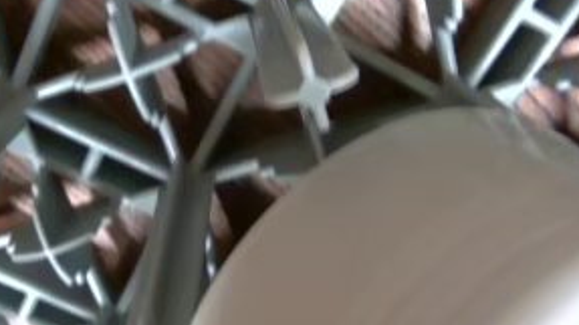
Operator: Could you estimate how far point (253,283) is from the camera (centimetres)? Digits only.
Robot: 10.8
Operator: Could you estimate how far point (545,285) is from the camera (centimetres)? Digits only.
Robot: 8.8
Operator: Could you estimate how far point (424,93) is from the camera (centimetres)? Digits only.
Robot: 18.4
